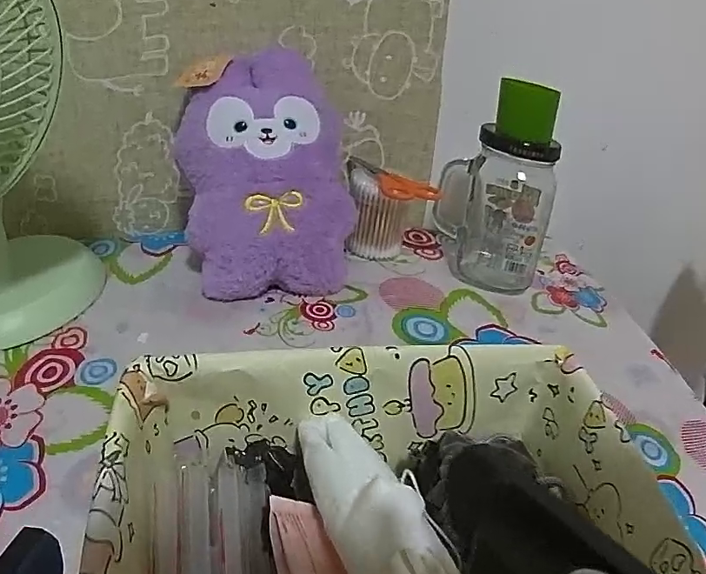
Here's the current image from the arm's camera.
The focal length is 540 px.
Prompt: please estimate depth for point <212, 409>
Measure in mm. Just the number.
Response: 204

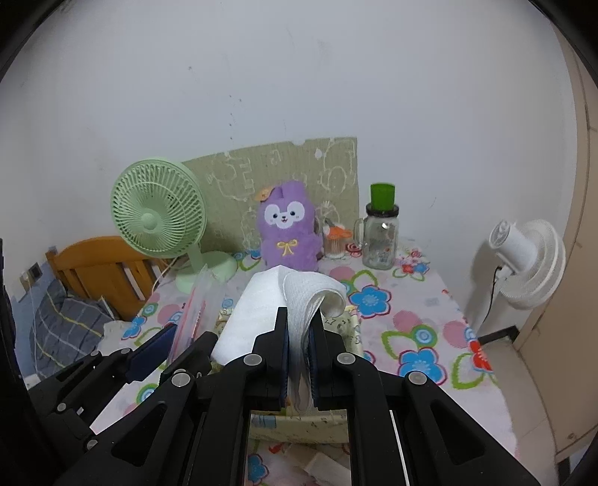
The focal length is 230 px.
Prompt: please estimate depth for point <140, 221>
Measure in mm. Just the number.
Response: 358

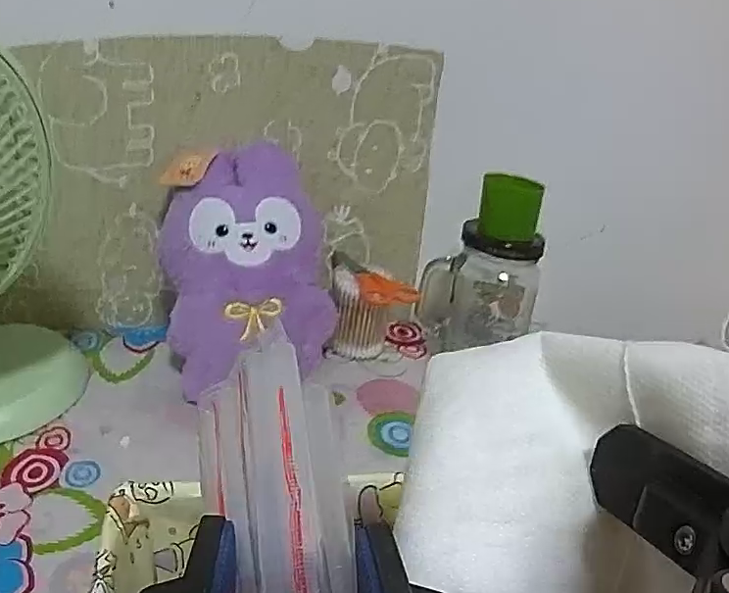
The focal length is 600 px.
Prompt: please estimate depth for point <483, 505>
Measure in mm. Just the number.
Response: 119

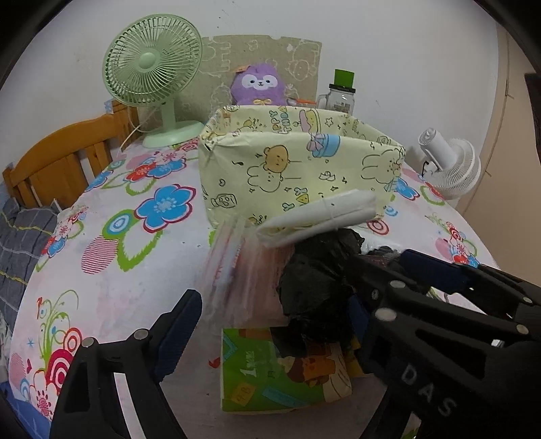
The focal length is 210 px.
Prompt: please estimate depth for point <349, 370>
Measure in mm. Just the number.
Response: 99

